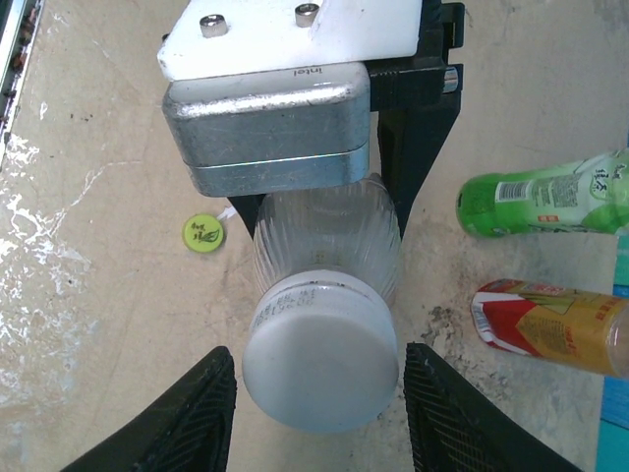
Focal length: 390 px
Question: A graduated filter darkens the photo progressively toward its bottom edge. Which of the yellow-green cap at pixel 203,234 or the white cap at pixel 319,364 gets darkened more?
Answer: The white cap.

Question: Which would a lidar pulse from the camera bounce back from later: the white cap at pixel 319,364 or the yellow-green cap at pixel 203,234?
Answer: The yellow-green cap.

Question: Sweeping the yellow-green cap at pixel 203,234 farther from the white cap at pixel 319,364: fingers go on which side of the yellow-green cap at pixel 203,234, left or right, in the camera view?
Answer: Right.

Question: If the photo is revealed on screen with a downward wipe, which of the white cap at pixel 319,364 or the yellow-green cap at pixel 203,234 shows up first?
Answer: The yellow-green cap.

Question: Which statement about distance from the camera is true: the yellow-green cap at pixel 203,234 is nearer or the white cap at pixel 319,364 is nearer?
Answer: The white cap is nearer.

Question: If a crop box centered on the white cap at pixel 319,364 were slid until it was centered on the yellow-green cap at pixel 203,234, would it slide right or left?
Answer: Left.

